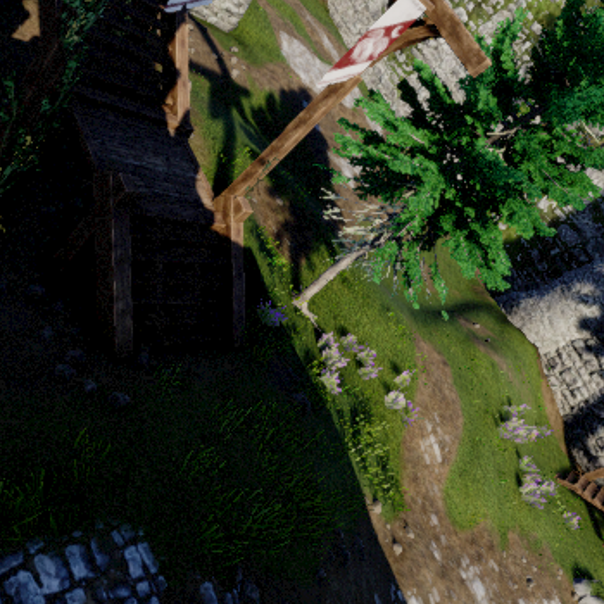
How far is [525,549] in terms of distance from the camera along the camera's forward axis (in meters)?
19.1

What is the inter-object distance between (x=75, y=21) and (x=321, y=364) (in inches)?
350

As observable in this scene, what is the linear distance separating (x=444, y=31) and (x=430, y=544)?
1196 centimetres

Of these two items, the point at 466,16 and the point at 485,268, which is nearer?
the point at 485,268

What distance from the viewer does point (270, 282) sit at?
561 inches

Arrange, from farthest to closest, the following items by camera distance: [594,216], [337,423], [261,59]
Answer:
[594,216]
[261,59]
[337,423]

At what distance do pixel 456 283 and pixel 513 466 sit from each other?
10.3m

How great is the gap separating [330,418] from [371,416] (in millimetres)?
3007

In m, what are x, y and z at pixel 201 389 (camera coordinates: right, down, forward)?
(-1.81, 1.54, 9.50)

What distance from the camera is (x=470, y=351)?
2226 cm

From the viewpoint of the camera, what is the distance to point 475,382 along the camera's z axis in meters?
21.2

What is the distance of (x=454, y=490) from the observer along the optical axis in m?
17.0

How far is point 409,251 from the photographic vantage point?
518 inches

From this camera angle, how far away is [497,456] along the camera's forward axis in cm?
2002

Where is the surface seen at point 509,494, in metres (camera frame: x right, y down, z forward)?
(6.96, 6.63, 19.87)

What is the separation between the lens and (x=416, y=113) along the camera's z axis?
13.6m

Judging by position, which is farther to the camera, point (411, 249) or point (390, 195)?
point (390, 195)

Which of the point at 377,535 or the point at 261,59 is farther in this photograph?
the point at 261,59

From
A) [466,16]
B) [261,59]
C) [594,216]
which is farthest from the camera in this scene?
[466,16]

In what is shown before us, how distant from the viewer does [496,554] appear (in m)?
17.5

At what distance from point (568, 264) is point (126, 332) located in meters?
26.6

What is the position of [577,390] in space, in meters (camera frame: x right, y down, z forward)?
(12.27, 4.11, 27.01)

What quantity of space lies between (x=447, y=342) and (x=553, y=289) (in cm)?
901
